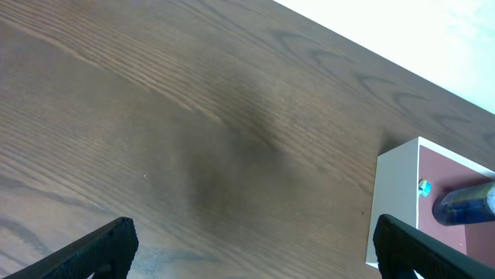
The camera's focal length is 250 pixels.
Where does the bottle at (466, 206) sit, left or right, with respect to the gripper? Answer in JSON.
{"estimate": "right"}
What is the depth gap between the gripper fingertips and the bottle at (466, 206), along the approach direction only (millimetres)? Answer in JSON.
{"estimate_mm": 218}
